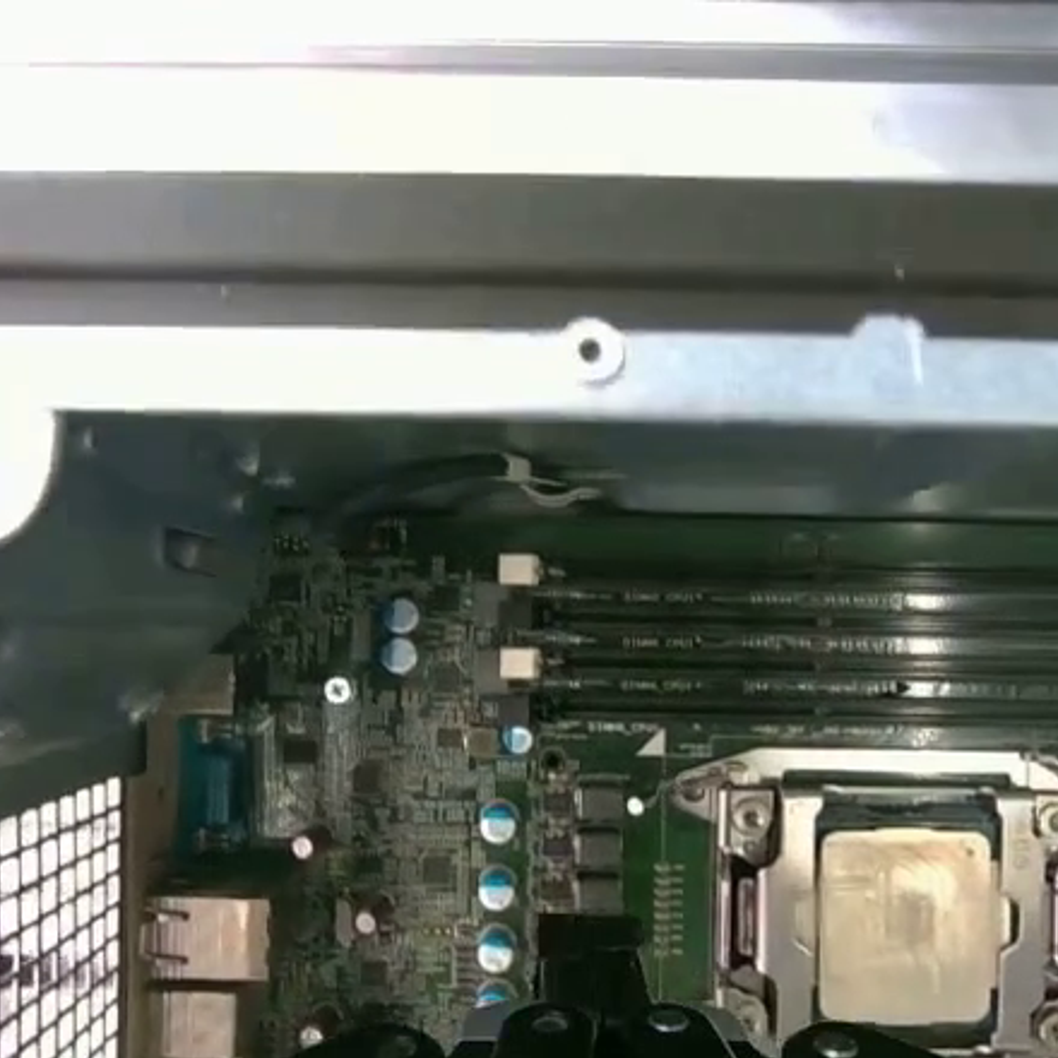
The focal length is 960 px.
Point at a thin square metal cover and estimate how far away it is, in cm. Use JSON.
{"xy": [910, 926], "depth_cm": 21.1}
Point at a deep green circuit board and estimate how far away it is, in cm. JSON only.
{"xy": [393, 768], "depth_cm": 22.1}
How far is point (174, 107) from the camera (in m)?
0.072
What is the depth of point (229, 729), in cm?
21.9
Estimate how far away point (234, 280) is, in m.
0.073
